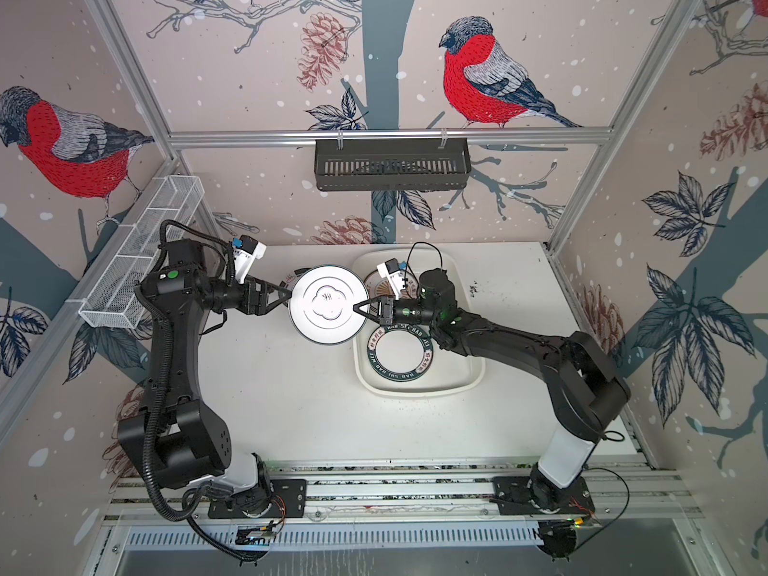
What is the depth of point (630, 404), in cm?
92.0
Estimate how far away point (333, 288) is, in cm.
79.9
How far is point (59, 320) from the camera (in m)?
0.614
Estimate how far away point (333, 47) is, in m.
0.815
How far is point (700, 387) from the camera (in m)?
0.704
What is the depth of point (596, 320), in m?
1.045
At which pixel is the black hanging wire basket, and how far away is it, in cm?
(340, 167), 95.5 cm
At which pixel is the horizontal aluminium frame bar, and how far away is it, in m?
(179, 138), 0.941 m
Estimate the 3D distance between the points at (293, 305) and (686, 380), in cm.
85.2
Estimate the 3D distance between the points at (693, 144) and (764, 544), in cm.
73.5
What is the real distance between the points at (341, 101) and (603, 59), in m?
0.634
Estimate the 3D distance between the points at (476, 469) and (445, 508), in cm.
12.1
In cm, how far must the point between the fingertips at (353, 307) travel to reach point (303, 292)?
12.0
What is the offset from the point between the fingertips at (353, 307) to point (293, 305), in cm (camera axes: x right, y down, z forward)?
-13.1, -0.8, -3.5
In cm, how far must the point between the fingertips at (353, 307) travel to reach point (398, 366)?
23.7
